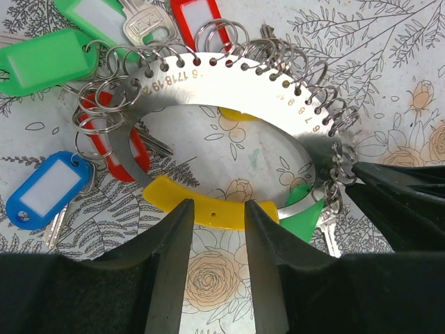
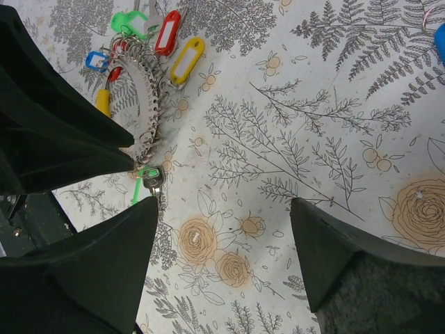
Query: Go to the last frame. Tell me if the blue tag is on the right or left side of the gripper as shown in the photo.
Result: left
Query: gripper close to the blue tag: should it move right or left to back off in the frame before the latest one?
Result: right
